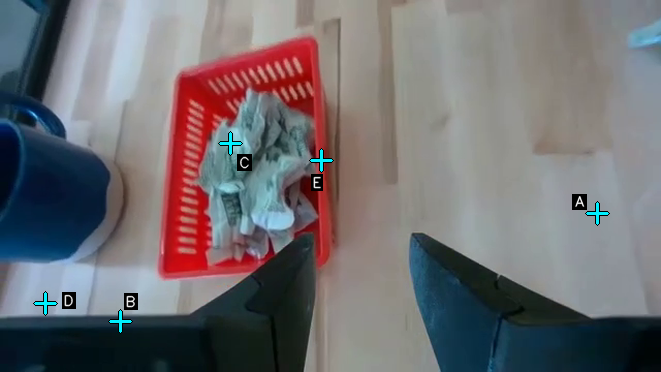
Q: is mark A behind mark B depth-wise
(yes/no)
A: Yes.
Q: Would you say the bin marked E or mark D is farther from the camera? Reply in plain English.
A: Mark D is the farther one.
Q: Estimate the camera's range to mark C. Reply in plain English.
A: Around 0.23 meters.
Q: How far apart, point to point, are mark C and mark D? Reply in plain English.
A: Roughly 0.24 meters in a straight line.
